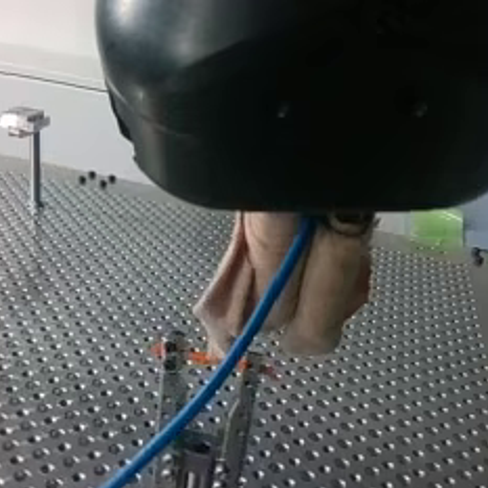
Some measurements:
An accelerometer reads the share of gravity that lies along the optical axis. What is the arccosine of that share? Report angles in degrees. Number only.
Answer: 68
